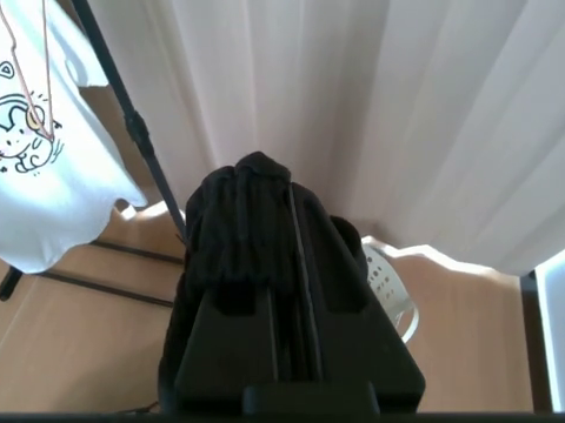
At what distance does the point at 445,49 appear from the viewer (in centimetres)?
69.9

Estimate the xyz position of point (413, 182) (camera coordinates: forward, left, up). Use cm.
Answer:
(104.5, -34.3, 7.6)

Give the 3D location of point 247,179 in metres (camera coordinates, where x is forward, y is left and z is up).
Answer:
(0.099, 0.009, 0.008)

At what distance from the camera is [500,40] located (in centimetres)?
66.6

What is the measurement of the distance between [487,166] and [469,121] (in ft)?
0.53

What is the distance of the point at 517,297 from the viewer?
4.455 feet

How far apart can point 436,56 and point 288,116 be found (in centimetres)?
34.3

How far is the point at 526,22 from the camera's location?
24.96 inches

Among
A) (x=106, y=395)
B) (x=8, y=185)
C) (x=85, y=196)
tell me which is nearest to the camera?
(x=8, y=185)

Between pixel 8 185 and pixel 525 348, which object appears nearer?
pixel 8 185

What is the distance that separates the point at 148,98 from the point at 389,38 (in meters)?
0.59

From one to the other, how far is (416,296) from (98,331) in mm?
1093

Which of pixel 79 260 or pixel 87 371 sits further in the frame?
pixel 79 260

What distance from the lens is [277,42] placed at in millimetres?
760

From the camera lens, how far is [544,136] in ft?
2.71

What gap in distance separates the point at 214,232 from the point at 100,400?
4.352 feet

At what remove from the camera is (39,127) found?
80.4cm

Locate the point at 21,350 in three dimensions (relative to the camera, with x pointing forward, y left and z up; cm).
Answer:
(121.1, 88.4, -47.5)

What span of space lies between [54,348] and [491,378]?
4.590 ft

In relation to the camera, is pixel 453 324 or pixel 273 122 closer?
pixel 273 122

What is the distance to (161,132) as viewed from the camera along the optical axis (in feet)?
3.50

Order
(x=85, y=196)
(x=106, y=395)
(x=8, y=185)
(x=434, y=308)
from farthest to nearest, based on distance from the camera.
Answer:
(x=434, y=308) → (x=106, y=395) → (x=85, y=196) → (x=8, y=185)

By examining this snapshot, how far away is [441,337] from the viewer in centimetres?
127.4
